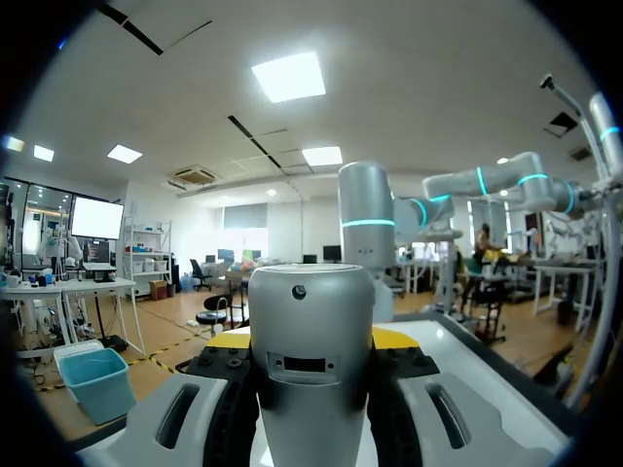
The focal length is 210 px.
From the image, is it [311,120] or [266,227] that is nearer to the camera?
[311,120]

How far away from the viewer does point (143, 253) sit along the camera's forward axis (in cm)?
310.5

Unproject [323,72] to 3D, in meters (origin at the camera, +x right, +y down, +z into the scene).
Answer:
(0.069, -1.575, 1.454)

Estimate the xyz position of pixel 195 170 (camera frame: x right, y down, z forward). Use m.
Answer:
(-2.352, -1.360, 3.347)

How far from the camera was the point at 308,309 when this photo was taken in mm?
67

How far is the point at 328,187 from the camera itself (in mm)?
4554

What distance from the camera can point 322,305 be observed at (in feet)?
0.219

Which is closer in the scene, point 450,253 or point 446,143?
point 450,253

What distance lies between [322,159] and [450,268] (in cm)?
261.1

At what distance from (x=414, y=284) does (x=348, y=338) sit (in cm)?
481.1

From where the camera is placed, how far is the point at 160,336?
1722mm

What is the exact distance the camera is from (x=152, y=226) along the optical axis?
143.86 inches

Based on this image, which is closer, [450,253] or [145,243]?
[450,253]

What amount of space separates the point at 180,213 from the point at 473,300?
6196mm

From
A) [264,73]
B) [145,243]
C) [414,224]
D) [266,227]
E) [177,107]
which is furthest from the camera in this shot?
[266,227]

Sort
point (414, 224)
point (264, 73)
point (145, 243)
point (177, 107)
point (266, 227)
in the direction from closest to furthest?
point (414, 224), point (264, 73), point (177, 107), point (145, 243), point (266, 227)

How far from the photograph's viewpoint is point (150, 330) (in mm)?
1782

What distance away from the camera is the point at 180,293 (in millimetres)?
3924

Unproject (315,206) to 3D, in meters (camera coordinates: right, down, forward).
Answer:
(-0.011, -0.825, 4.972)

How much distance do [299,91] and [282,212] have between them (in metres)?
3.533

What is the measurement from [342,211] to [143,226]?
4855 millimetres

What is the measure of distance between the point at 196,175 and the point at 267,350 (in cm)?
450.4

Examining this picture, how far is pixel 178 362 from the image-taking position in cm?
132.6
